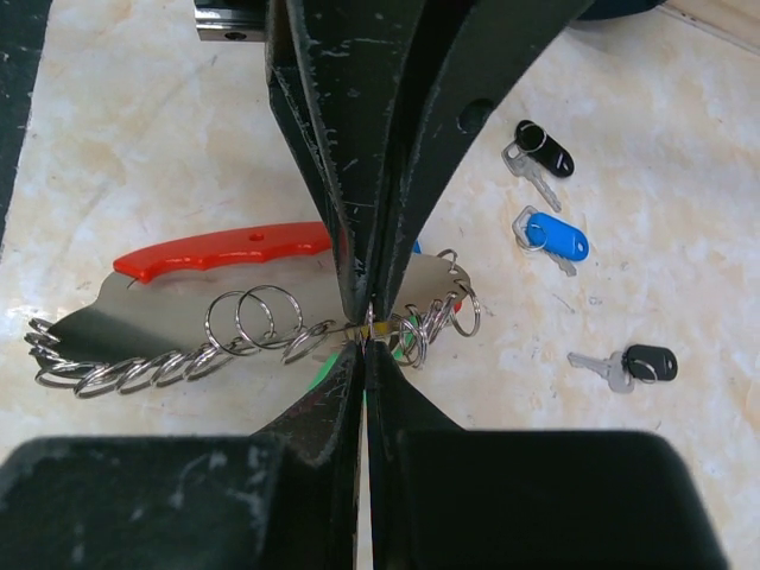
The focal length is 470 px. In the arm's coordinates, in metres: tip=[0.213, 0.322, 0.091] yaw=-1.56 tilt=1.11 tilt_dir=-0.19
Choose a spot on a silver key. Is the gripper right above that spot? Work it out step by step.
Silver key: at (520, 165)
Going straight down, the gripper lands at: (306, 361)
Error right in the picture ≈ 0.129 m
Error up in the picture ≈ 0.123 m
Picture right, in the arm's axes = (cos(yaw), sin(yaw)) = (cos(-1.56), sin(-1.56)) = (0.011, -1.000)
Picture up, in the arm's axes = (-sin(yaw), cos(yaw)) = (1.000, 0.011)
Move = error right × picture right + error up × picture up = 0.129 × (0.011, -1.000) + 0.123 × (1.000, 0.011) = (0.124, -0.128) m
New position = tip + move = (0.213, 0.322) + (0.124, -0.128) = (0.337, 0.194) m
Distance to move = √(0.124² + (-0.128)²) = 0.178 m
Lined up (within 0.02 m)? 0.178 ≥ 0.02, so no
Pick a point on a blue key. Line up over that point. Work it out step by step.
Blue key: at (548, 232)
Going straight down, the gripper lands at: (306, 361)
Error right in the picture ≈ 0.143 m
Error up in the picture ≈ 0.080 m
Picture right, in the arm's axes = (cos(yaw), sin(yaw)) = (cos(-1.56), sin(-1.56)) = (0.011, -1.000)
Picture up, in the arm's axes = (-sin(yaw), cos(yaw)) = (1.000, 0.011)
Move = error right × picture right + error up × picture up = 0.143 × (0.011, -1.000) + 0.080 × (1.000, 0.011) = (0.082, -0.142) m
New position = tip + move = (0.213, 0.322) + (0.082, -0.142) = (0.295, 0.180) m
Distance to move = √(0.082² + (-0.142)²) = 0.164 m
Lined up before the move (within 0.02 m)? 0.164 ≥ 0.02, so no
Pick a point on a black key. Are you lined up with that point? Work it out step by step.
Black key: at (534, 141)
Going straight down, the gripper lands at: (306, 361)
Error right in the picture ≈ 0.135 m
Error up in the picture ≈ 0.137 m
Picture right, in the arm's axes = (cos(yaw), sin(yaw)) = (cos(-1.56), sin(-1.56)) = (0.011, -1.000)
Picture up, in the arm's axes = (-sin(yaw), cos(yaw)) = (1.000, 0.011)
Move = error right × picture right + error up × picture up = 0.135 × (0.011, -1.000) + 0.137 × (1.000, 0.011) = (0.138, -0.133) m
New position = tip + move = (0.213, 0.322) + (0.138, -0.133) = (0.351, 0.189) m
Distance to move = √(0.138² + (-0.133)²) = 0.192 m
Lined up (within 0.02 m)? 0.192 ≥ 0.02, so no
